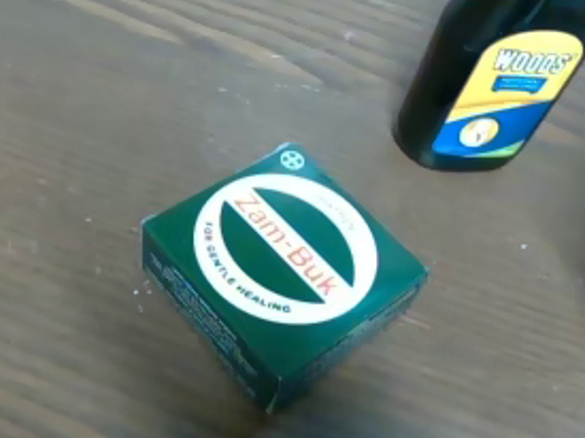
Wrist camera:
Input: The green box at x=277, y=268 stays where it is. Does the dark bottle need to be moved left or right to reach it?
Output: Left
Input: Is the green box at x=277, y=268 narrower than 4.6 cm or not?
Output: No
Input: Relative to the photo, should the green box at x=277, y=268 be pushed down or up so it arrives at the dark bottle?
Output: Up
